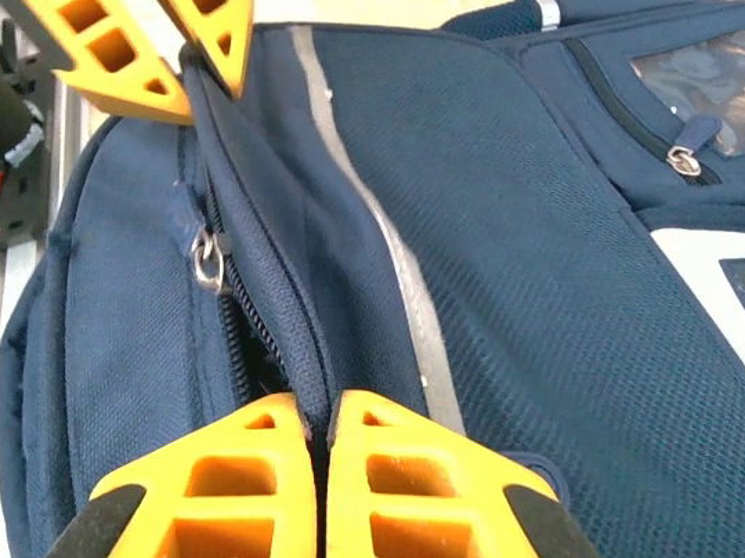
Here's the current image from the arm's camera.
(1) Compute the lateral displacement of the metal zip slider near column 691, row 137 from the center of the fingertips.
Options: left 174 millimetres | right 174 millimetres
Solution: right 174 millimetres
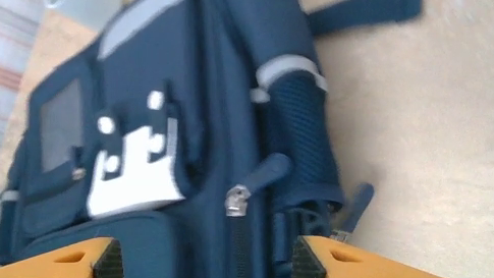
(2) Compute the lateral displacement of the backpack near column 174, row 142 from the center of the fingertips.
Options: left 25 millimetres | right 25 millimetres
Solution: left 25 millimetres
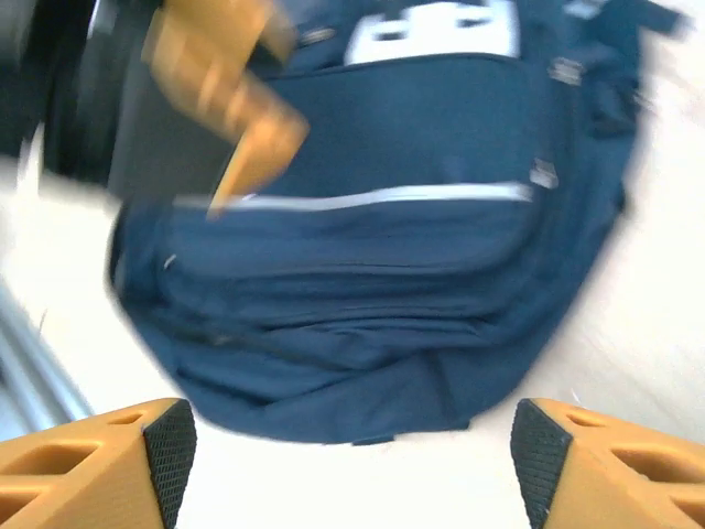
(3) Compute the lateral displacement of the backpack near column 366, row 302 from the center of the fingertips.
Solution: Right 5 millimetres
